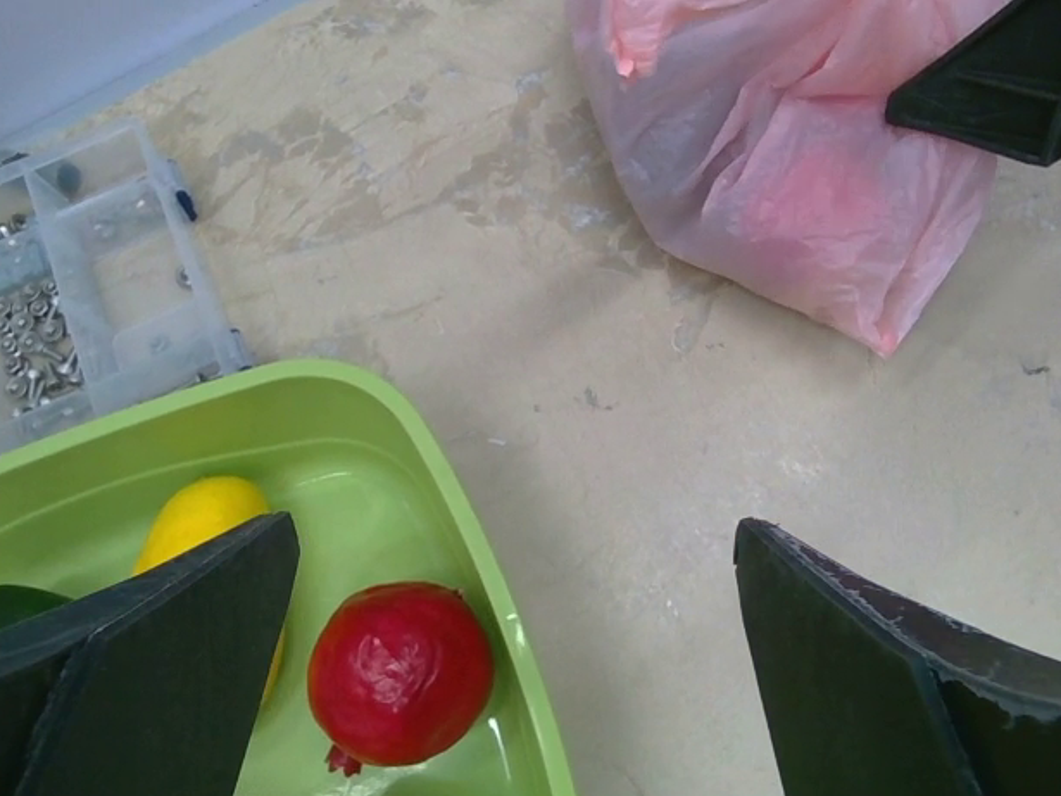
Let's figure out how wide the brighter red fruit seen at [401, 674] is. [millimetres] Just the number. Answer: 73
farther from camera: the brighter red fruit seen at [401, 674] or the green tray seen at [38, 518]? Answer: green tray
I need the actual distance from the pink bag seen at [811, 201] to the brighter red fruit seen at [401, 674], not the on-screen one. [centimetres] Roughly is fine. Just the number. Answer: 26
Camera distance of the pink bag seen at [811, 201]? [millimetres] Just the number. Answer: 329
